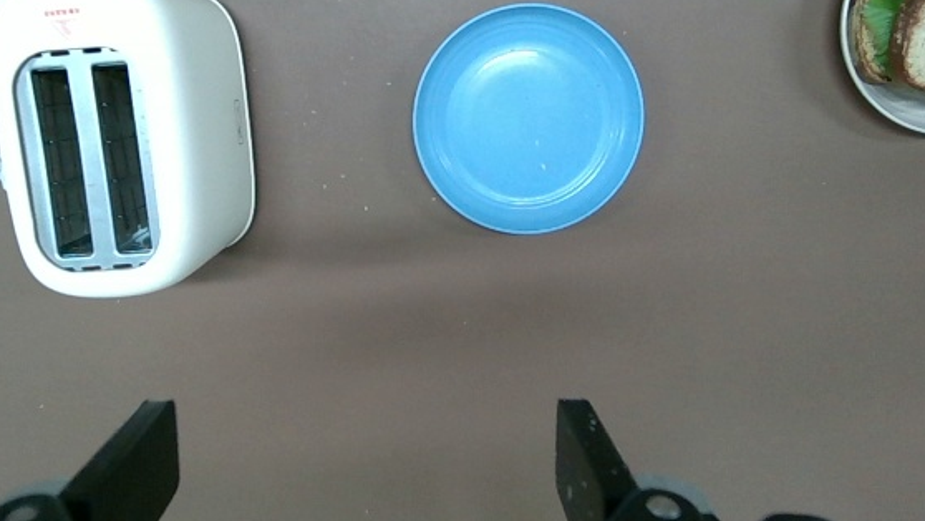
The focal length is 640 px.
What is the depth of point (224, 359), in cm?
61.8
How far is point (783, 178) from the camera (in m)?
0.579
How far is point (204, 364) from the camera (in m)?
0.620
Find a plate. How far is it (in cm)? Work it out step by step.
Pixel: (527, 116)
Edge pixels: (413, 118), (644, 118)
Size in pixels = 644 - 413 = 231 px
True size ≈ 19.8 cm
Depth = focal length * true size / size in pixels = 640 * 19.8 / 231 = 54.9 cm
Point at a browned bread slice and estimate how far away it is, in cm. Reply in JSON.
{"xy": [904, 42], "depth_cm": 50.4}
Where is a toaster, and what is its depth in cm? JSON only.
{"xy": [123, 166], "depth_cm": 44.4}
